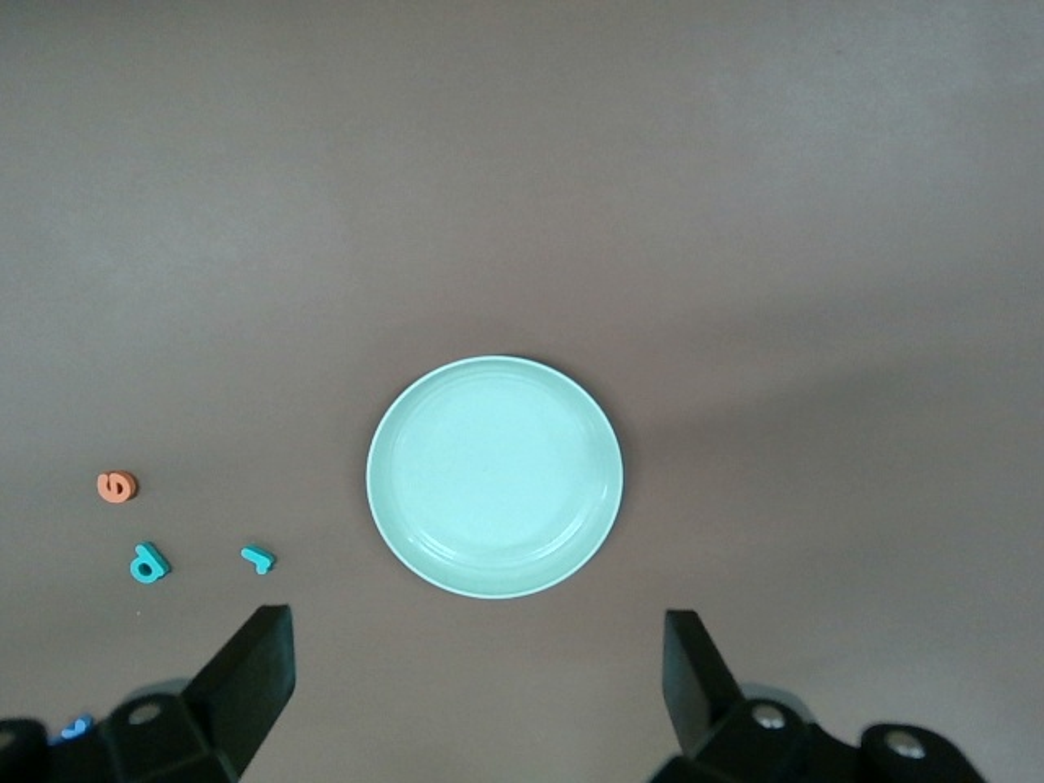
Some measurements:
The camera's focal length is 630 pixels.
Exceeds 35 cm in width: the blue plate? Nope.
Camera distance of the blue plate? 50.8 cm.
